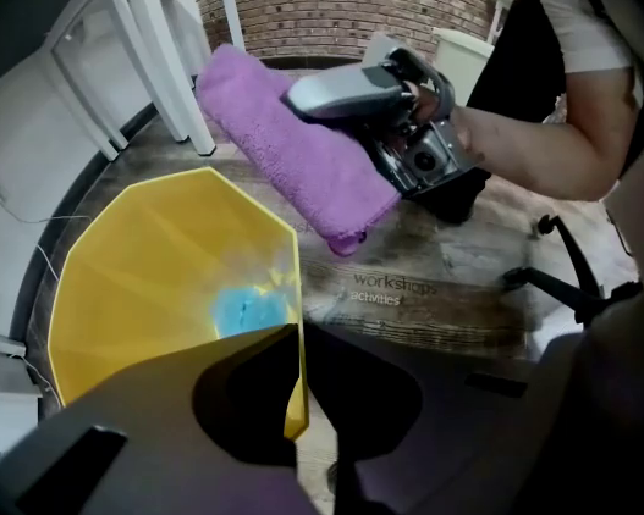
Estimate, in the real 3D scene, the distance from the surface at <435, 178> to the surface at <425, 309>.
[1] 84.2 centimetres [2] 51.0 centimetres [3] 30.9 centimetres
3
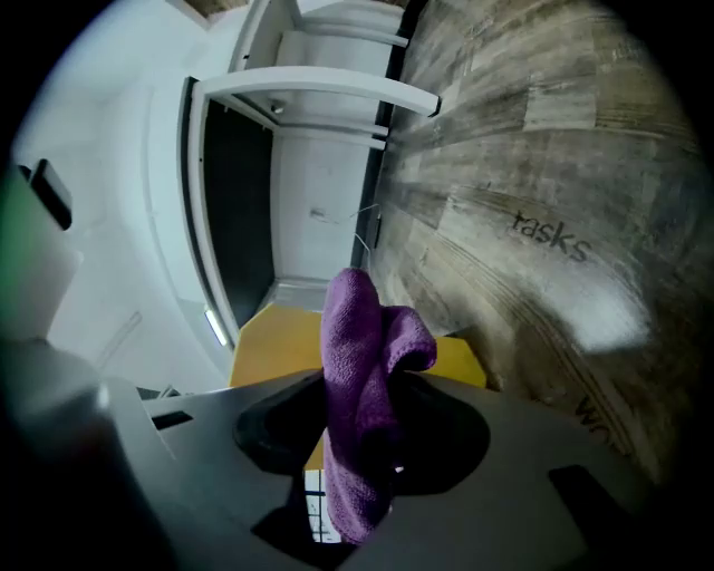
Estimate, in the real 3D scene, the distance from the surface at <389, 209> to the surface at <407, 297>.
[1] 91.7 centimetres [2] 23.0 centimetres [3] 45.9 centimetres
3
